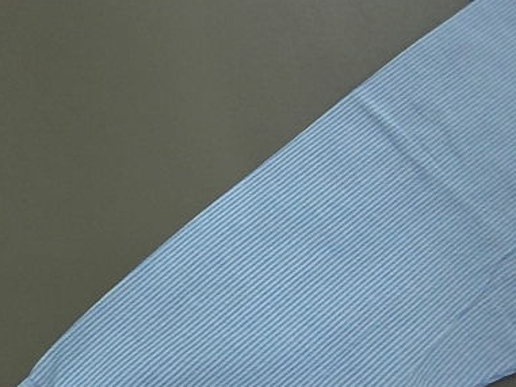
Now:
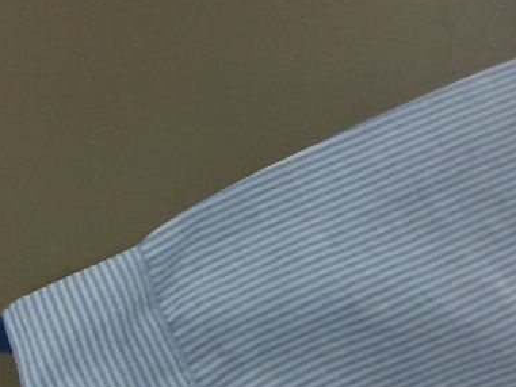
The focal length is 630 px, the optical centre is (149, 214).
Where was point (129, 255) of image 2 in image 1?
[24, 383]
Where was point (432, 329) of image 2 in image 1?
[204, 372]
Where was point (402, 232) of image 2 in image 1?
[175, 321]
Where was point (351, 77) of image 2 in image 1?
[126, 239]
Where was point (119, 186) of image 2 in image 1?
[9, 344]
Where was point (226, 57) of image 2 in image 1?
[51, 250]
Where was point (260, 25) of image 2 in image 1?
[66, 225]
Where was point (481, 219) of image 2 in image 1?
[219, 299]
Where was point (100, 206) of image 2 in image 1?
[2, 359]
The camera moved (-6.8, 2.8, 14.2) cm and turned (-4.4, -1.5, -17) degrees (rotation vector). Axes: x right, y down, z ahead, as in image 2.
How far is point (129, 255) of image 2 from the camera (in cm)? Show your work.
Same point in image 1: (24, 383)
Lens distortion: small
Corrected for the turn = (24, 383) rotated by (4.4, 1.5, 17) degrees = (7, 292)
Disparity in x = 7 - 129 = -122 px
Pixels from centre = 7 - 149 = -142 px
Depth = (focal length · move right - pixels from centre · move ahead) / disparity = (630 · (-6.8) - (-142) · 14.2) / (-122) = (-4284 - (-2016.4)) / (-122) = -2267.6 / (-122) = 18.6 cm
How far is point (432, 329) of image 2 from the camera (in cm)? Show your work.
Same point in image 1: (204, 372)
Lens distortion: small
Corrected for the turn = (204, 372) rotated by (4.4, 1.5, 17) degrees = (178, 334)
Disparity in x = 178 - 432 = -254 px
Pixels from centre = 178 - 149 = 29 px
Depth = (focal length · move right - pixels from centre · move ahead) / disparity = (630 · (-6.8) - 29 · 14.2) / (-254) = (-4284 - 411.8) / (-254) = -4695.8 / (-254) = 18.5 cm
